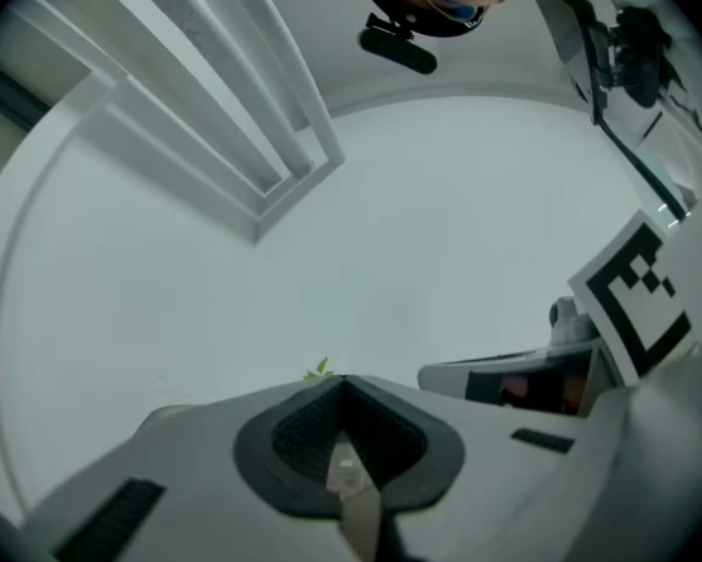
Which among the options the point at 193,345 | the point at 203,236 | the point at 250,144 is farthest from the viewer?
the point at 250,144

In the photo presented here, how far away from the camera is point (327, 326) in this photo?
67.5 centimetres

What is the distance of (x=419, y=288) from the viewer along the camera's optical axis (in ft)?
2.096

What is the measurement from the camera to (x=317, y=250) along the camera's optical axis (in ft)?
2.630

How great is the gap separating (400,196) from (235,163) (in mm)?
906

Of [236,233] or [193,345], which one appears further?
[236,233]

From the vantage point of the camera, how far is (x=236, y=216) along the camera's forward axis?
0.851 meters

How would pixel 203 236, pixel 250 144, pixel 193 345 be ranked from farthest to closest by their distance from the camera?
pixel 250 144, pixel 203 236, pixel 193 345

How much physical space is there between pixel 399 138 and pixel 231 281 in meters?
1.182

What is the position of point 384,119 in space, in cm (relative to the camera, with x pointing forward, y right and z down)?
(105.6, 23.8, -109.0)

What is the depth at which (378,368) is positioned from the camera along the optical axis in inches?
22.94

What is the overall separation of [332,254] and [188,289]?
0.570 meters

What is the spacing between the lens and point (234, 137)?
76.2 cm

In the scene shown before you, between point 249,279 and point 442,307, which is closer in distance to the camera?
point 442,307

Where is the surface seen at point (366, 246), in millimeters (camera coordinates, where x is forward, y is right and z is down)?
(748, 63, -136)

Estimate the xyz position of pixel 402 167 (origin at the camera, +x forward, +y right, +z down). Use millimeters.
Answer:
(853, 257, -563)

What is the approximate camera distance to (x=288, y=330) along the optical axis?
2.315ft

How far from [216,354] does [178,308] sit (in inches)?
9.30

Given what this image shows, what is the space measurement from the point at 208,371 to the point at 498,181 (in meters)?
1.436

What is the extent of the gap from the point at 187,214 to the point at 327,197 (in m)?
0.630

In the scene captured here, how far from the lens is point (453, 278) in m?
0.618

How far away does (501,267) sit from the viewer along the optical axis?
1.912ft
